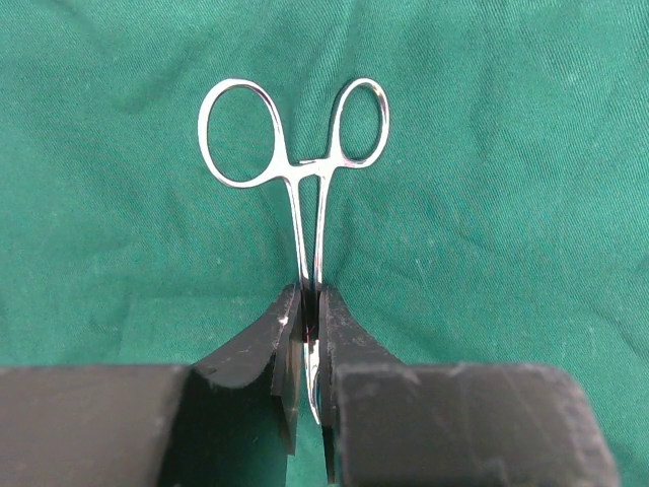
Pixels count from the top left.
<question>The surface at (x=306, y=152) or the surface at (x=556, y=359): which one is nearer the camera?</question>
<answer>the surface at (x=306, y=152)</answer>
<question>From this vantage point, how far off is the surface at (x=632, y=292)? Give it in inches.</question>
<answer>5.6 inches</answer>
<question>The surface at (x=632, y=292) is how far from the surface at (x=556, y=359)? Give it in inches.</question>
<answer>1.4 inches</answer>
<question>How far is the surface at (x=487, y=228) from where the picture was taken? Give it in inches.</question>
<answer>5.4 inches</answer>
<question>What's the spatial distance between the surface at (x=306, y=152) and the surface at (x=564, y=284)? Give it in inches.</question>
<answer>4.1 inches</answer>
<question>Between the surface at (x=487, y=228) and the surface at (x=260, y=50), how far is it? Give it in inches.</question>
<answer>3.8 inches</answer>
